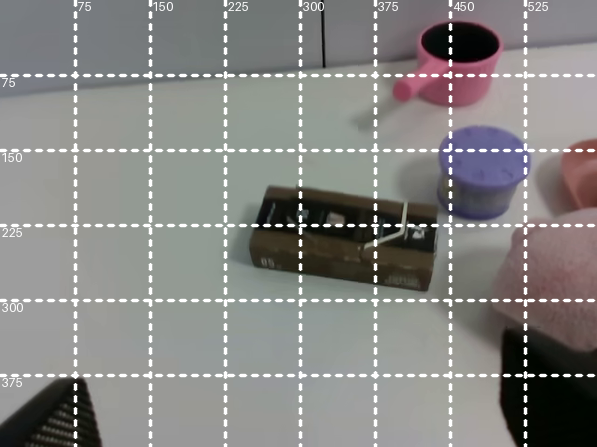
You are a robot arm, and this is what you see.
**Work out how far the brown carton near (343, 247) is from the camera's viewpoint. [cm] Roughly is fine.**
Roughly 47 centimetres from the viewpoint.

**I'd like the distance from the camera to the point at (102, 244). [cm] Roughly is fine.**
Roughly 54 centimetres.

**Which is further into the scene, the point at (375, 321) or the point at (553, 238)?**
The point at (375, 321).

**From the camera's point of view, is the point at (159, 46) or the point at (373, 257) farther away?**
The more distant is the point at (159, 46).

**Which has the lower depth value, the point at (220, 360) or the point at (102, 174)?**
The point at (220, 360) is nearer.

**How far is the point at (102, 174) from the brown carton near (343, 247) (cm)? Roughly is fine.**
approx 29 centimetres

